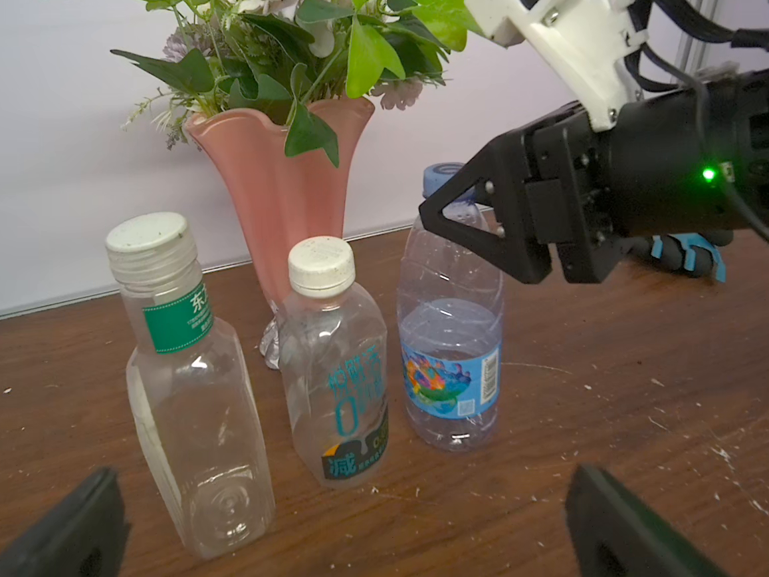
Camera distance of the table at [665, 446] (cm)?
32.9 centimetres
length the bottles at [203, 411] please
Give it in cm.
20.8 centimetres
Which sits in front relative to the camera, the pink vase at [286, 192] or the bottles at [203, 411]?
The bottles
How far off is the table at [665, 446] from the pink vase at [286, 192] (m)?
0.331 metres
